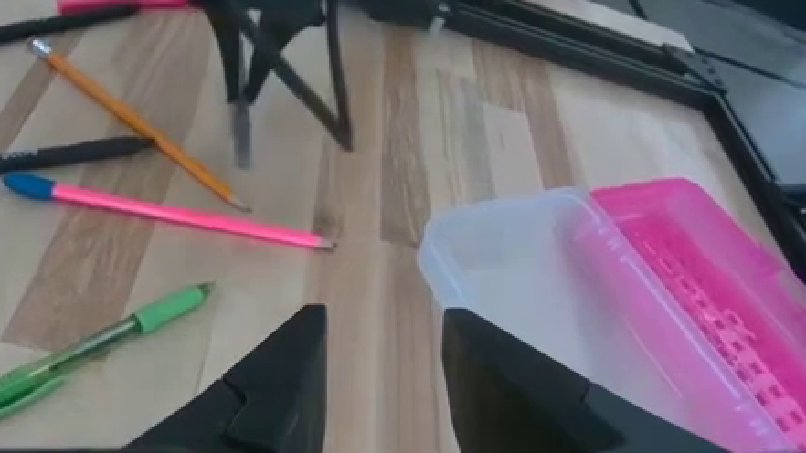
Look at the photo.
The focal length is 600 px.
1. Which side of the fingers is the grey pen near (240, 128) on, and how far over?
7.1 centimeters to the left
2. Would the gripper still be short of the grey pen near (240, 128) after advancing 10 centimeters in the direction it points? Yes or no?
Yes
